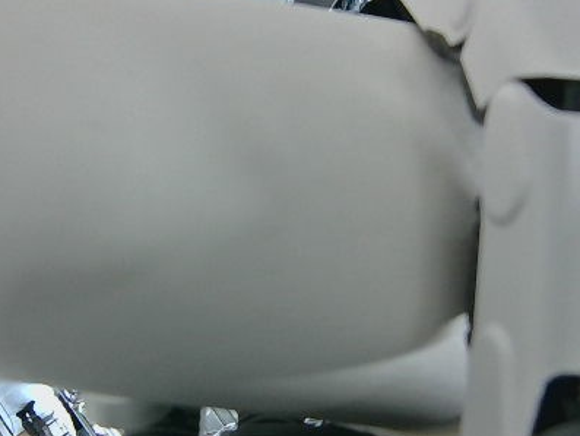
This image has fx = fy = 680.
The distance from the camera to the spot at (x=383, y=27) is 10.5 cm.
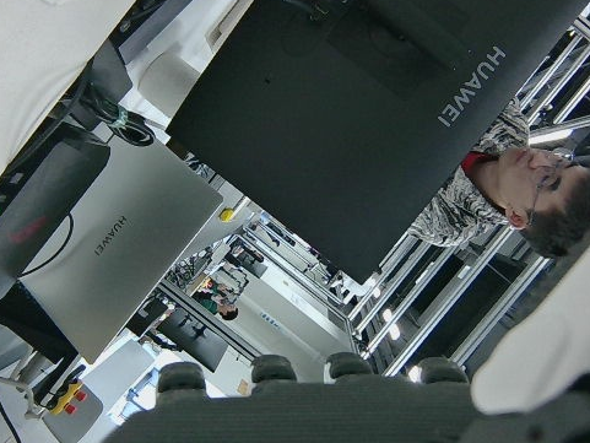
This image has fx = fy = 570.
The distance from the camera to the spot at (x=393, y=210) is 68.4 cm.
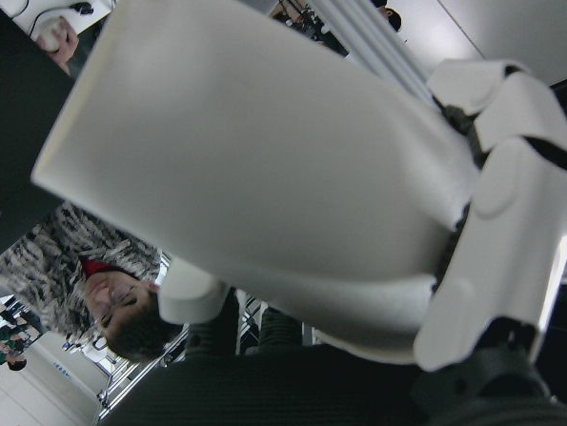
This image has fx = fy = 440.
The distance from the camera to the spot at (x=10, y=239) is 63.5 cm.
